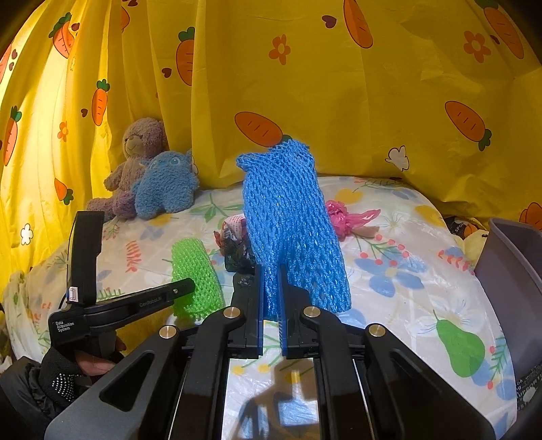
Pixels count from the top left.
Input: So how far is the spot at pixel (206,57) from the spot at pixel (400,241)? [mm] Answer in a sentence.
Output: The distance of the spot at pixel (206,57) from the spot at pixel (400,241) is about 528 mm.
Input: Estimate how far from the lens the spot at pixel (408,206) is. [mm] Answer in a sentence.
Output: The depth of the spot at pixel (408,206) is 338 mm.
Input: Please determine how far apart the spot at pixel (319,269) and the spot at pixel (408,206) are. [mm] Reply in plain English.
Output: Straight-line distance, the spot at pixel (319,269) to the spot at pixel (408,206): 320 mm.
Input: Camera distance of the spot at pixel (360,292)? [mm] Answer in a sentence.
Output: The distance between the camera and the spot at pixel (360,292) comes out to 224 mm.
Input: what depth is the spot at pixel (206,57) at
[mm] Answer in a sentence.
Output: Relative to the camera, the spot at pixel (206,57) sits at a depth of 341 mm.
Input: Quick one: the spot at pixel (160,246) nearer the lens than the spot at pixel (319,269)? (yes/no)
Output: No
